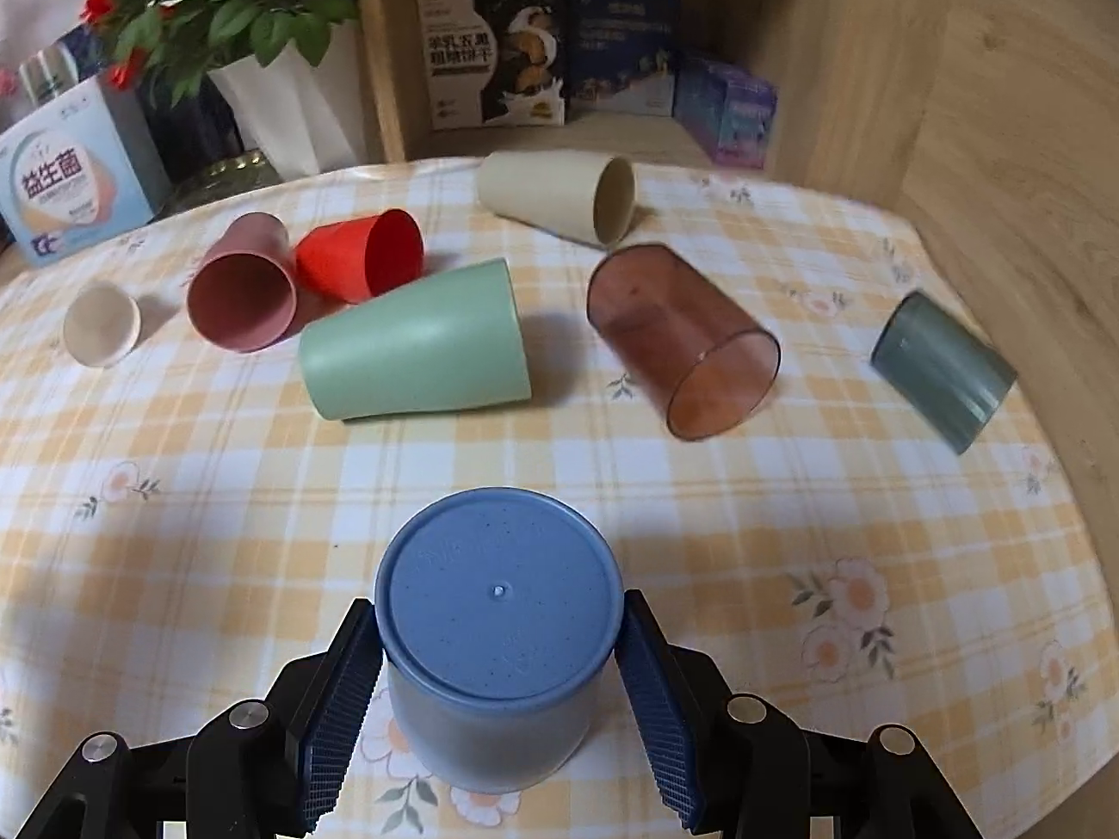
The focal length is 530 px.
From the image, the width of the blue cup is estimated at 47 mm.
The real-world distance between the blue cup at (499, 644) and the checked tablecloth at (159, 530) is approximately 228 mm.
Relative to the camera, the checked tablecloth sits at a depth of 243 mm.
